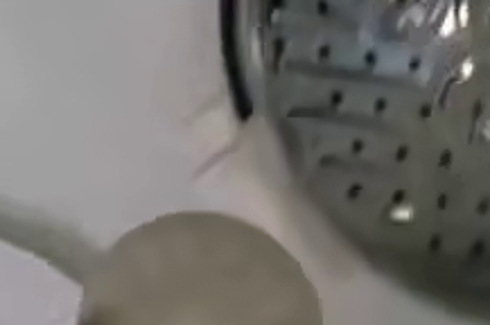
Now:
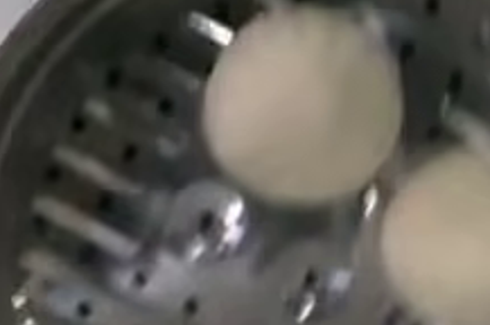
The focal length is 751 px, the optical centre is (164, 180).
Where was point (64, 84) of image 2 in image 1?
out of view
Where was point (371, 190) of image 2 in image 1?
out of view
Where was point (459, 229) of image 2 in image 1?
out of view
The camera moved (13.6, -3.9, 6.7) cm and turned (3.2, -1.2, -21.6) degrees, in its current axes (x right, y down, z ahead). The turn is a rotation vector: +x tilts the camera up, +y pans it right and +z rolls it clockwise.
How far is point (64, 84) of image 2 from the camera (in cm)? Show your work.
Same point in image 1: out of view, so can't triangulate
Depth by eye ≈ 30.4 cm
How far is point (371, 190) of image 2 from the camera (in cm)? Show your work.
Same point in image 1: out of view, so can't triangulate
Depth by eye ≈ 31.7 cm
